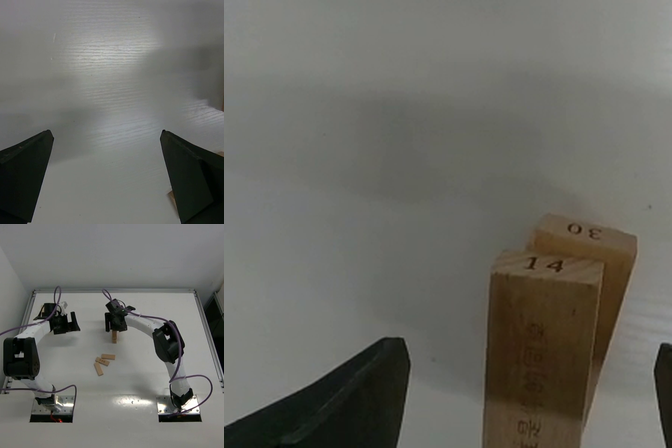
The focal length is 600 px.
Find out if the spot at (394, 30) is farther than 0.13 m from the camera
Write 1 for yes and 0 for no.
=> 1
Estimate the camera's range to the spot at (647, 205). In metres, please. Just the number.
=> 0.173
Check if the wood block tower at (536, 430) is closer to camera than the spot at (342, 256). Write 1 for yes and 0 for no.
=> 1
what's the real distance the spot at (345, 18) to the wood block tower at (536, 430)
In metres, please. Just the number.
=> 0.127
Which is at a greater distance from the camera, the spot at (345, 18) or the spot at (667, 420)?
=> spot at (345, 18)
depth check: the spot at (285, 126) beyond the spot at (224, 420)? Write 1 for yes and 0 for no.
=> 0
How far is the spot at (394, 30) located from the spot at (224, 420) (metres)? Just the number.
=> 0.164
